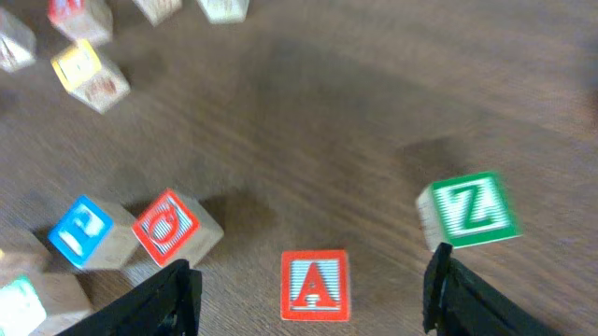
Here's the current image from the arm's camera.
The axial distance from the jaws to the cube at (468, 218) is 4.1cm.
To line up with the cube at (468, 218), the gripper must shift right.
